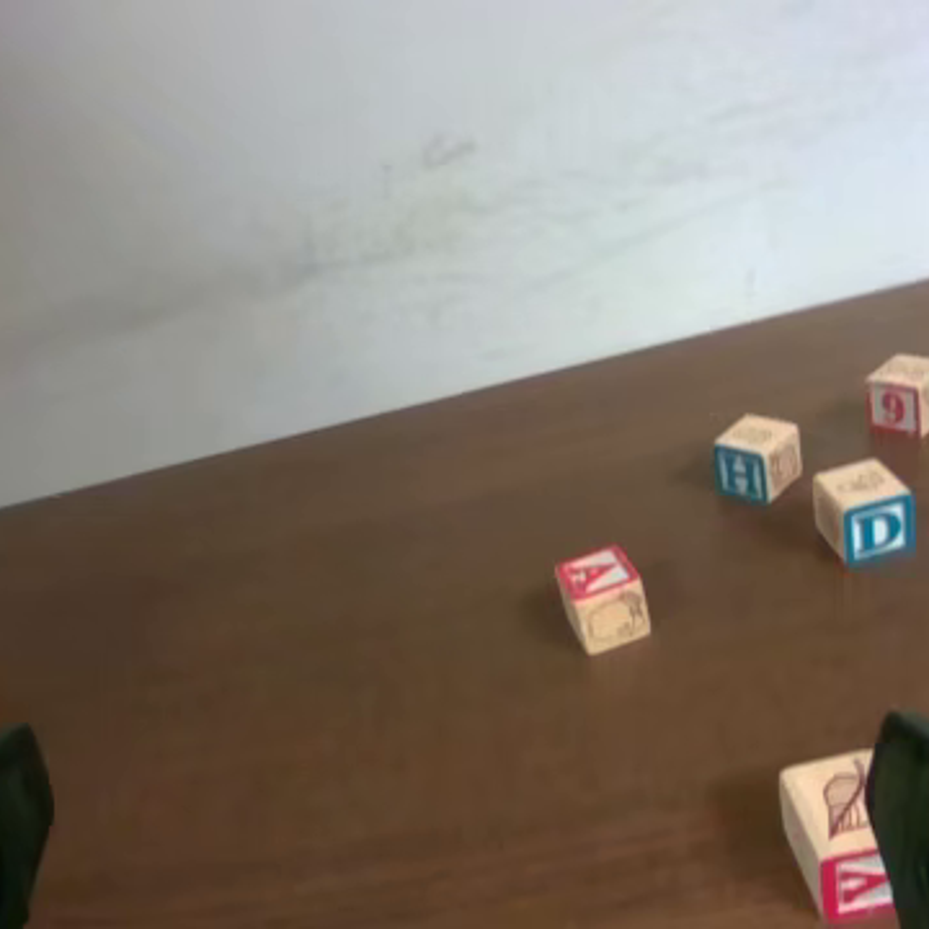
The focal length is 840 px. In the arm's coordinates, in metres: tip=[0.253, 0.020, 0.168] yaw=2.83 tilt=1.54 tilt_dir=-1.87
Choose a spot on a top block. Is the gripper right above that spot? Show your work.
Top block: at (912, 396)
Going straight down, the gripper lands: below the image
Offset right in the image ~ 0.192 m
Offset up in the image ~ 0.321 m
Image right, in the arm's axes = (cos(yaw), sin(yaw)) = (cos(2.83), sin(2.83)) = (-0.952, 0.307)
Image up, in the arm's axes = (-sin(yaw), cos(yaw)) = (-0.307, -0.952)
Move = offset right * image right + offset up * image up = 0.192 * (-0.952, 0.307) + 0.321 * (-0.307, -0.952) = (-0.281, -0.247) m
New position = tip + move = (0.253, 0.020) + (-0.281, -0.247) = (-0.028, -0.227) m
Length of the move = sqrt((-0.281)**2 + (-0.247)**2) = 0.374 m
Lined up (within 0.02 m)? 0.374 >= 0.02, so no
